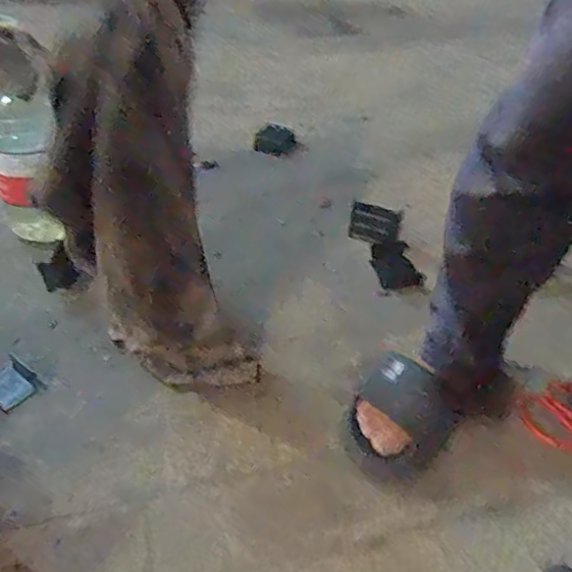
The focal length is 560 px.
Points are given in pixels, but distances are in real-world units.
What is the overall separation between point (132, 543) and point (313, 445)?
23.0 centimetres

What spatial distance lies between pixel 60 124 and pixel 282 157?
1.829 feet

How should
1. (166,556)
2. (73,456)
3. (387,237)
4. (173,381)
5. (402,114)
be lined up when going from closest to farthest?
(166,556) < (73,456) < (173,381) < (387,237) < (402,114)

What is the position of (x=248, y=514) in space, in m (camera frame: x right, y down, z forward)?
(-0.041, 0.249, 0.613)

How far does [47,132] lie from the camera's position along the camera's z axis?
0.875 meters

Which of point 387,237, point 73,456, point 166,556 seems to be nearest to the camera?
point 166,556

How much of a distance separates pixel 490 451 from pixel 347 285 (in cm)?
33.0

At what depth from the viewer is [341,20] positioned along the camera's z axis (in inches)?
69.94

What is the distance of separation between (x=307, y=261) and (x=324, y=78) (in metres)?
0.833

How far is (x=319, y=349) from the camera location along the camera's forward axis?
804 mm

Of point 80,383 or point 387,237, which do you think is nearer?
point 80,383

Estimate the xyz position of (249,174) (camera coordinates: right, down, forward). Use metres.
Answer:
(-0.084, -0.257, 1.284)

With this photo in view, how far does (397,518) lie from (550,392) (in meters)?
0.278

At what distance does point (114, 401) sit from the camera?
0.718 m

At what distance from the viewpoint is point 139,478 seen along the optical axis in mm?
634

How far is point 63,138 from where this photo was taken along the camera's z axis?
91.2 cm

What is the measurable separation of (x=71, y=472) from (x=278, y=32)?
147.3 cm

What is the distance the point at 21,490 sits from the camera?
61.7cm

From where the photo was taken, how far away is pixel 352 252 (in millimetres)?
964

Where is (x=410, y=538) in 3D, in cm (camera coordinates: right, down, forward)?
(13.1, 26.7, 60.2)

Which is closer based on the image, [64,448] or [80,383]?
[64,448]

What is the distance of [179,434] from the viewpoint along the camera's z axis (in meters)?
0.680
